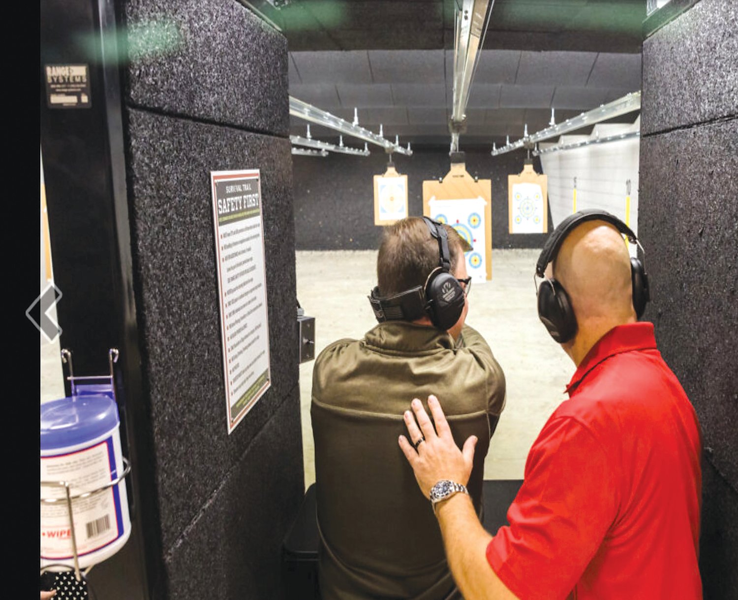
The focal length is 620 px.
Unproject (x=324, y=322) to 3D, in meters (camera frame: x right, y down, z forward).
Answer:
(-0.45, 0.23, 6.34)

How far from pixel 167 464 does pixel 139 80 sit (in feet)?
1.96

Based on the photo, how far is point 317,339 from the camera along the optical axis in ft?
18.2

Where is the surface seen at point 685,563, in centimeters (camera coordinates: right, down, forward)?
(53, 44, 105)

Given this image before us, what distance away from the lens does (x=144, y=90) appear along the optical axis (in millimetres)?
931

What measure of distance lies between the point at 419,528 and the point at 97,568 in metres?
0.73

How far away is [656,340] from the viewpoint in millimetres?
1636

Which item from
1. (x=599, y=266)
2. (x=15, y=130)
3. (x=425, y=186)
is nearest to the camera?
(x=15, y=130)

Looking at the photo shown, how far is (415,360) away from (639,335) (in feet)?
1.57

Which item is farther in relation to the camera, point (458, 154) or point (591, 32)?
point (458, 154)

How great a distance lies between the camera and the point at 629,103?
12.2 ft

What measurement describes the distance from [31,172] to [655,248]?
1.47 metres

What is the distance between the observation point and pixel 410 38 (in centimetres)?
430

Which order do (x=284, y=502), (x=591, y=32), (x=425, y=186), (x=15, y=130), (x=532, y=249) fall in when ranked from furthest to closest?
(x=532, y=249) > (x=425, y=186) > (x=591, y=32) > (x=284, y=502) > (x=15, y=130)

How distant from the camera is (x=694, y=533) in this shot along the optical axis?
3.60 feet

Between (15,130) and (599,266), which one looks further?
(599,266)

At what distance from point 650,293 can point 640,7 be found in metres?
2.73

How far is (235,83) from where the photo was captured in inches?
53.1

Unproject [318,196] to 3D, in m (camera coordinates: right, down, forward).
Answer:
(-1.13, -2.30, 13.91)

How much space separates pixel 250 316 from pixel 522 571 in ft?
2.57

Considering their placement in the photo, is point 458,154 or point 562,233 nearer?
point 562,233

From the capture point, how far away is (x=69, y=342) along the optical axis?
902 mm

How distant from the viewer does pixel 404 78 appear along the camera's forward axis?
18.9 feet
